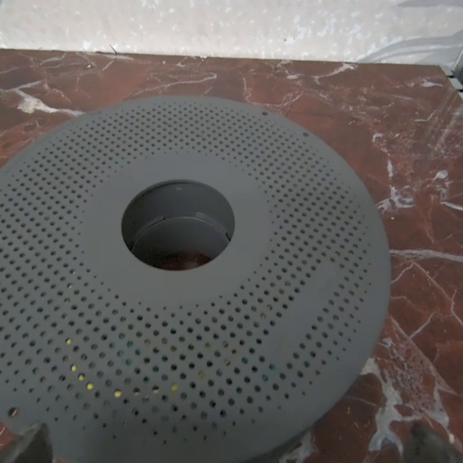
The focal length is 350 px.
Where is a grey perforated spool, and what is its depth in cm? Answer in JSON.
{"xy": [60, 247], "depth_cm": 16.0}
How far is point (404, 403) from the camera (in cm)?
19.0
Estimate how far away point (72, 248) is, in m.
0.16
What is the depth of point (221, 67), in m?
0.39
